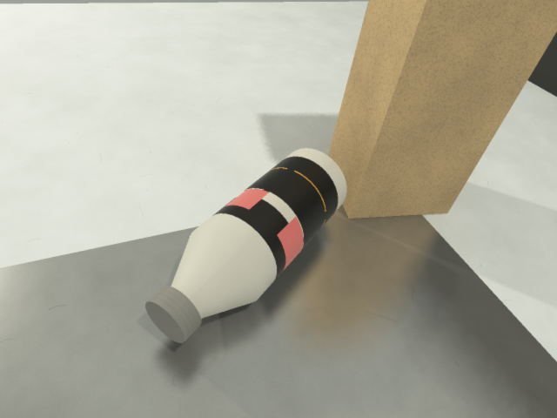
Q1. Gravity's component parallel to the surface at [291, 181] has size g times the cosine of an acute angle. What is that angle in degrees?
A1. roughly 86 deg

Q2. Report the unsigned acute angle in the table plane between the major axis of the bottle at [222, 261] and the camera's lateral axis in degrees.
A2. roughly 56 deg

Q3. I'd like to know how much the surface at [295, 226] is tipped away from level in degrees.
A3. roughly 52 deg

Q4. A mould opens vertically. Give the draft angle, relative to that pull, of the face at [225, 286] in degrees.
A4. roughly 34 deg

